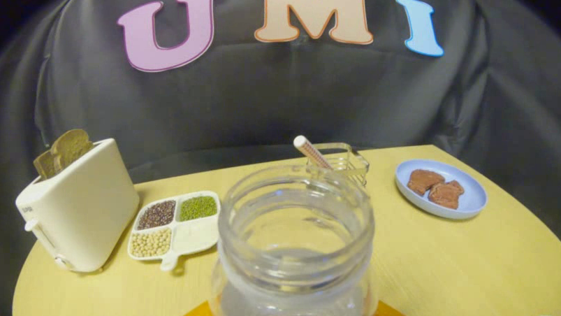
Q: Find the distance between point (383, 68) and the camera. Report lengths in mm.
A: 599 millimeters
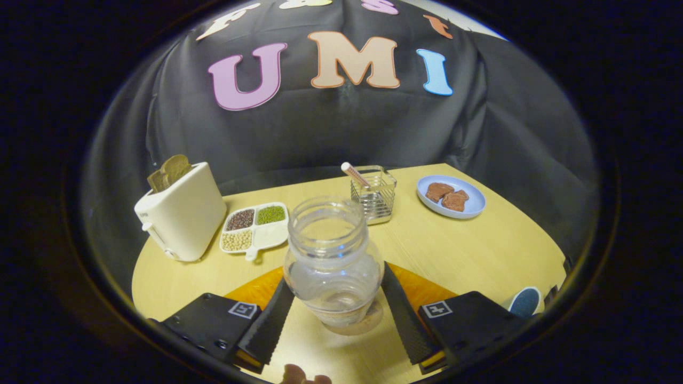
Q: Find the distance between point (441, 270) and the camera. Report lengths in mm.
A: 239 millimeters
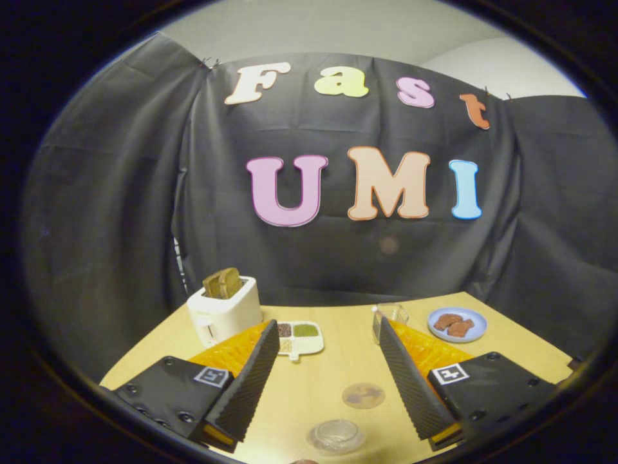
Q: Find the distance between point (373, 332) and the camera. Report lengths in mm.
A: 483 millimeters
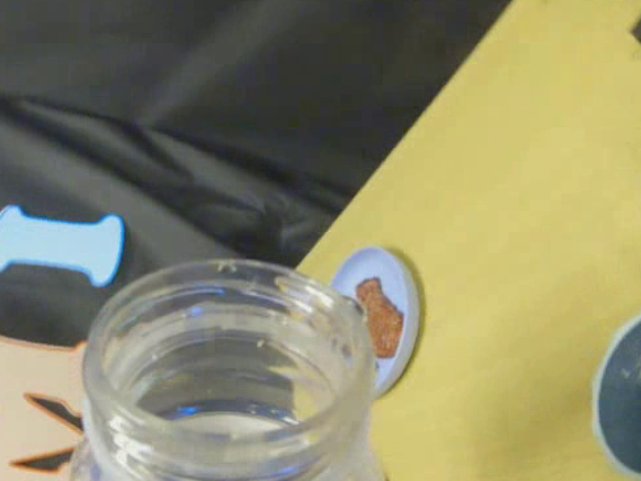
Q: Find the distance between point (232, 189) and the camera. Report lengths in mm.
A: 1039 millimeters
